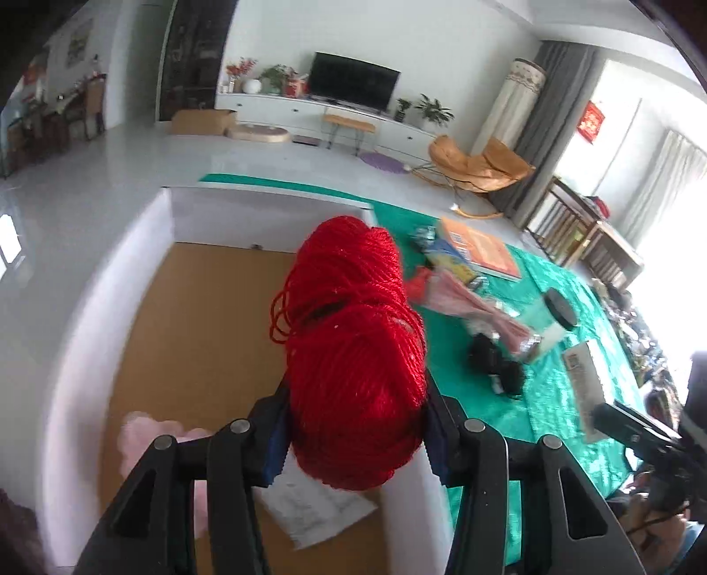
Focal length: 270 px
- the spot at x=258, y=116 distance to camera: 86 inches
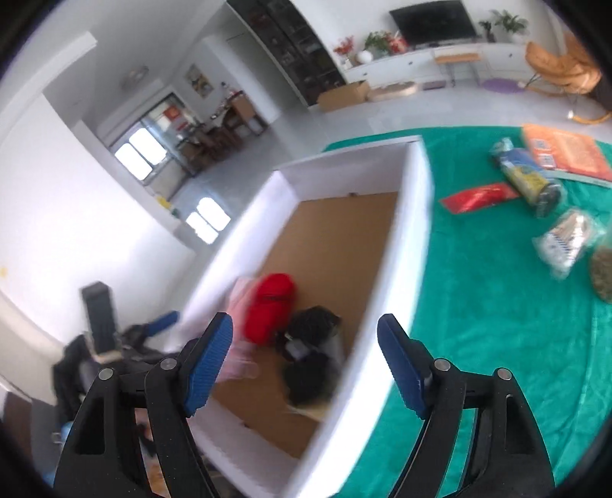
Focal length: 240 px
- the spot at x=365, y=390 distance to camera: 7 inches
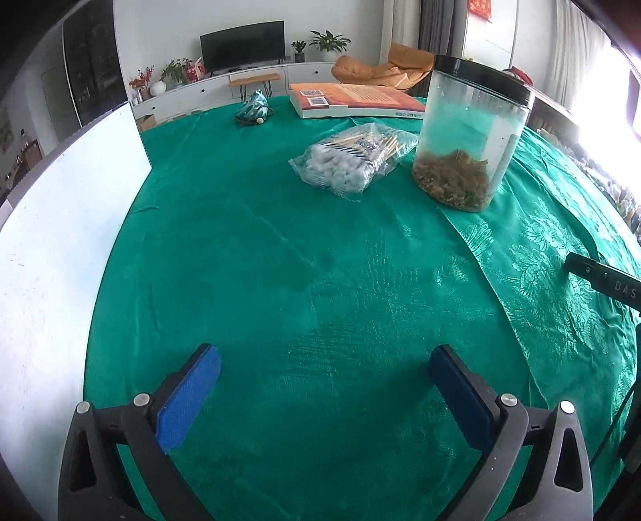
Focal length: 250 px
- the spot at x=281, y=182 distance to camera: 8 inches
